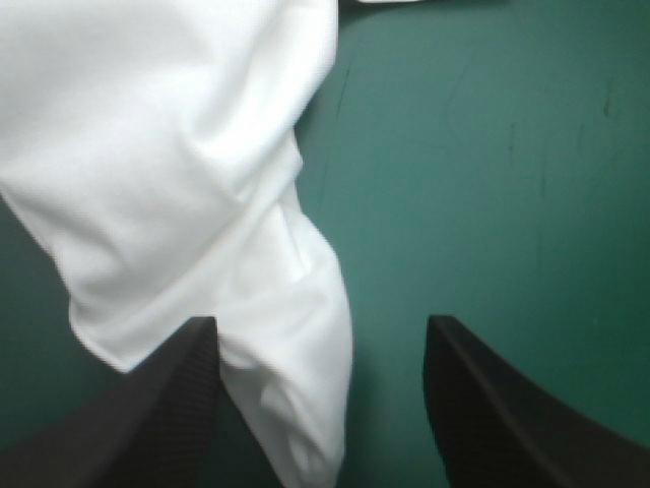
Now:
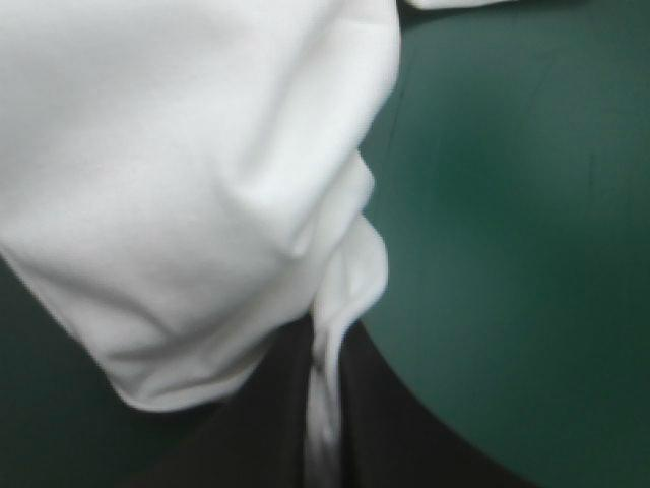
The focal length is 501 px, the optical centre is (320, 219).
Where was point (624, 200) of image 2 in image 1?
[540, 172]
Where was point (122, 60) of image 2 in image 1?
[111, 44]
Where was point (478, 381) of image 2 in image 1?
[411, 316]
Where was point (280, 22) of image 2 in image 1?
[239, 17]
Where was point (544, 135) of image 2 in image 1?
[472, 118]
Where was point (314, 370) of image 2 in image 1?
moved
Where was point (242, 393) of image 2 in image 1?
on the gripper
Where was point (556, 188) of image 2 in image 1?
[481, 161]
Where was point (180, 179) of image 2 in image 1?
[157, 135]
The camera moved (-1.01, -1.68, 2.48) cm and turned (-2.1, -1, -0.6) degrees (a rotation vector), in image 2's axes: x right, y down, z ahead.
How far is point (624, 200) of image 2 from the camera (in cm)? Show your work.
Same point in image 1: (540, 172)
Lens distortion: small
With the camera's turn undone = (540, 172) rotated by (2.1, 1, 0.6) degrees = (552, 155)
Shift in x = 552 − 624 = -72 px
Pixels from centre = 552 − 320 = 232 px
Depth = (focal length × move right − pixels from centre × move ahead) / shift = (501 × (-1.01) − 232 × 2.48) / (-72) = (-506.01 − 575.36) / (-72) = -1081.37 / (-72) = 15.0 cm
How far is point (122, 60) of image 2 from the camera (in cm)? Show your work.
Same point in image 1: (111, 44)
Lens distortion: small
With the camera's turn undone = (111, 44) rotated by (2.1, 1, 0.6) degrees = (120, 22)
Shift in y = 22 − 60 = -38 px
Pixels from centre = 22 − 219 = -197 px
Depth = (focal length × move down − pixels from centre × move ahead) / shift = (501 × (-1.68) − (-197) × 2.48) / (-38) = (-841.68 − (-488.56)) / (-38) = -353.12 / (-38) = 9.3 cm
